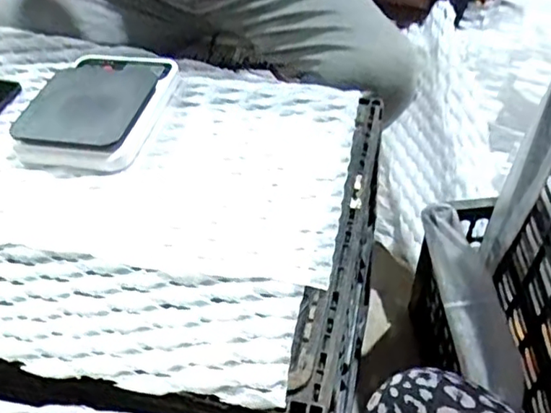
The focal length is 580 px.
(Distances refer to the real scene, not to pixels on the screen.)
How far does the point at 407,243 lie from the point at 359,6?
15.77 inches

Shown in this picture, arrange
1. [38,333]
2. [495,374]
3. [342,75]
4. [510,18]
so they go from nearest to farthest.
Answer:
[38,333] < [495,374] < [342,75] < [510,18]

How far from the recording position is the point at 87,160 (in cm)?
63.7

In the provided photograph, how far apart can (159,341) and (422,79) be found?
78.3cm

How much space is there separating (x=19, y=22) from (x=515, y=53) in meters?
0.807

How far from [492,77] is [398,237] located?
1.070ft

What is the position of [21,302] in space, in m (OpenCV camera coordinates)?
(-0.245, 0.092, 0.553)

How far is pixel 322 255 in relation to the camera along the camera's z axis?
1.787 ft

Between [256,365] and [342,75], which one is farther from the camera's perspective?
[342,75]

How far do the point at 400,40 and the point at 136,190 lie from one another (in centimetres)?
42.5

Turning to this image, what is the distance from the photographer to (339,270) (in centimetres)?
54.3

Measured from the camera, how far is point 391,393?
1.382ft

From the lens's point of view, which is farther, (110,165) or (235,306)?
(110,165)

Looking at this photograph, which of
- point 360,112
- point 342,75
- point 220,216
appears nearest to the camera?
point 220,216

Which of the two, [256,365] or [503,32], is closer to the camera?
[256,365]

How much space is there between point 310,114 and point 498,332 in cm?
41.1

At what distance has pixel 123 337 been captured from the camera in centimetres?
51.1

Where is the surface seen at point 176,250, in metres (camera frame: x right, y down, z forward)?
(-0.098, 0.044, 0.567)

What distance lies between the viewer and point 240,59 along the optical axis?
42.30 inches

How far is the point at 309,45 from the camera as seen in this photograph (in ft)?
2.937

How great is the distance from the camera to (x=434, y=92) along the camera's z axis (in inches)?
42.32

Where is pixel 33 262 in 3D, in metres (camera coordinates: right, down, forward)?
(-0.245, 0.057, 0.583)

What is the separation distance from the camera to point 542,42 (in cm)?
95.1
